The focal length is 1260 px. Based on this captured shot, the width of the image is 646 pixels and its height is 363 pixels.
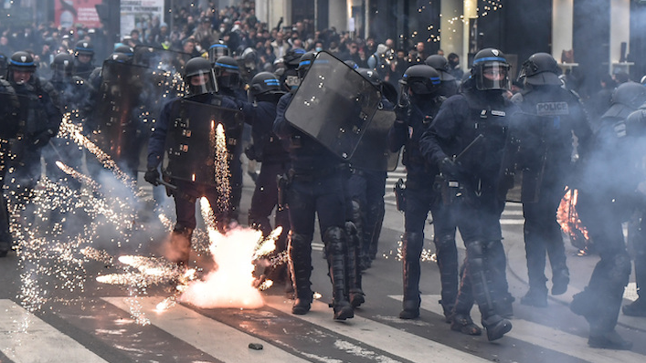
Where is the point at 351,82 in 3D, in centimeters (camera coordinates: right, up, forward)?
(20, 69, 876)

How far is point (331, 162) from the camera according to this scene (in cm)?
881

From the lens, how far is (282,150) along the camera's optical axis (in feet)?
32.4

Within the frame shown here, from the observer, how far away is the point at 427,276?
35.1 feet

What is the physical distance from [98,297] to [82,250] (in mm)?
2321

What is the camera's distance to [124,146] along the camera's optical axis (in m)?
13.4

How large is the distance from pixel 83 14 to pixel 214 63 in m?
17.7

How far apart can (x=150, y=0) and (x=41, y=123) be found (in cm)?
1360

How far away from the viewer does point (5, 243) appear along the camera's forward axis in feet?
35.9

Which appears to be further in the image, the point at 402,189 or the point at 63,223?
the point at 63,223

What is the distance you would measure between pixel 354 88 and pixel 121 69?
499 centimetres

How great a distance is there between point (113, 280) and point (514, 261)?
3763 millimetres

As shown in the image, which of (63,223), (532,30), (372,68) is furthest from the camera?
(532,30)

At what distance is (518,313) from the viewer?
9.21 meters

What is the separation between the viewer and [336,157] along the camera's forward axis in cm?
881

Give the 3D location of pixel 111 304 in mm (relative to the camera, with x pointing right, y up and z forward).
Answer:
(-1507, -877, 8976)

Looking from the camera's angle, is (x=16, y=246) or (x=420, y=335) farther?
(x=16, y=246)

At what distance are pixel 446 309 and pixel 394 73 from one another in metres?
12.1

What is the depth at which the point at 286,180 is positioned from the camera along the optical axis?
892 centimetres

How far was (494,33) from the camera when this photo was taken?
26.1m

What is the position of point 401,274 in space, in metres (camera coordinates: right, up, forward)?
(0.67, -0.80, 10.77)

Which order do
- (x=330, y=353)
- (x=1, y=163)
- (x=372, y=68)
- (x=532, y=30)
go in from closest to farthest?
(x=330, y=353) → (x=1, y=163) → (x=372, y=68) → (x=532, y=30)

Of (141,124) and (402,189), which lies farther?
(141,124)
